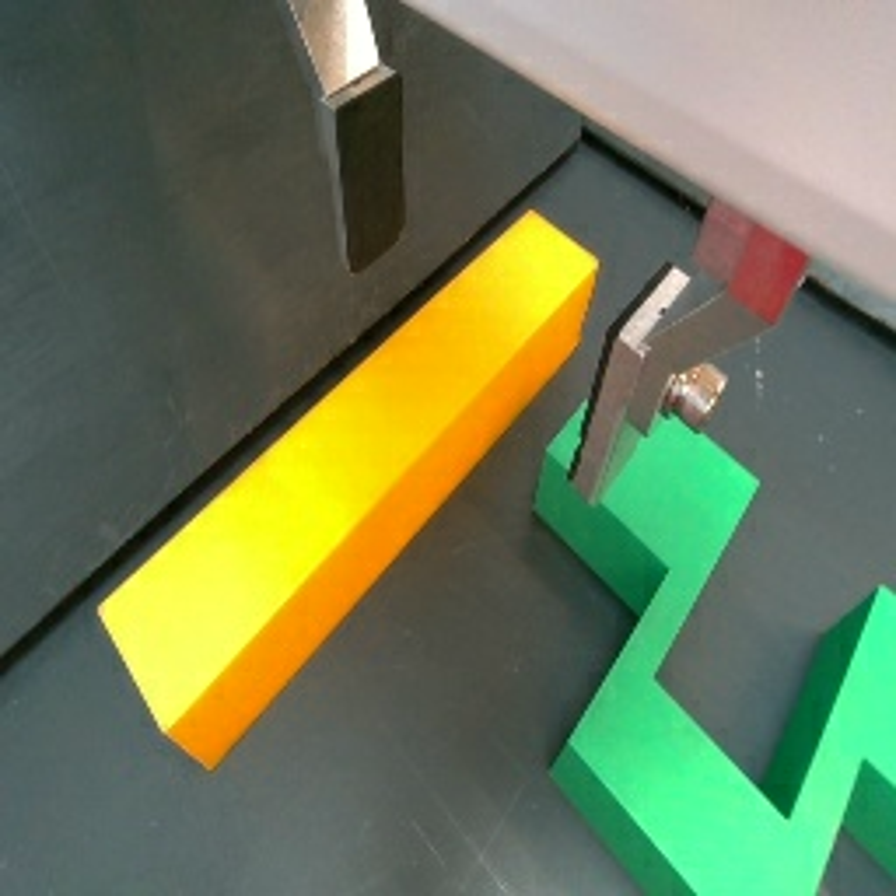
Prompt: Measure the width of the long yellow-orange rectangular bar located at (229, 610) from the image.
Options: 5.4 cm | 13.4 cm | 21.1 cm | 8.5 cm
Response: 5.4 cm

